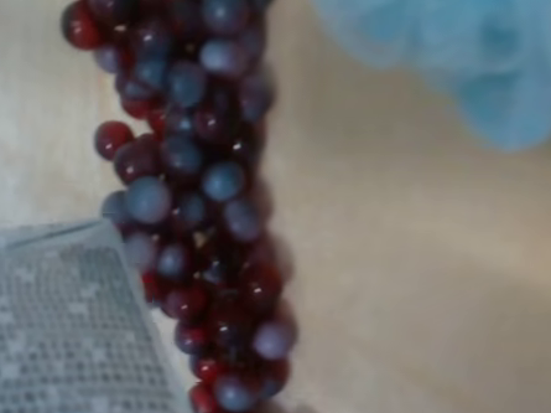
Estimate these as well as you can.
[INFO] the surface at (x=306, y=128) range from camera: 37.4cm
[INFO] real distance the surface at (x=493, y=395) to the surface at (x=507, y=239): 5.6cm
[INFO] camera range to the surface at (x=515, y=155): 26.5cm
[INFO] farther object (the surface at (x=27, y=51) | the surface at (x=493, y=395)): the surface at (x=27, y=51)
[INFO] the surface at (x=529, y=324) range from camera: 25.8cm
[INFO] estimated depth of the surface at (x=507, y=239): 26.7cm
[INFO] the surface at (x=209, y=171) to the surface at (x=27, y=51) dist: 31.2cm
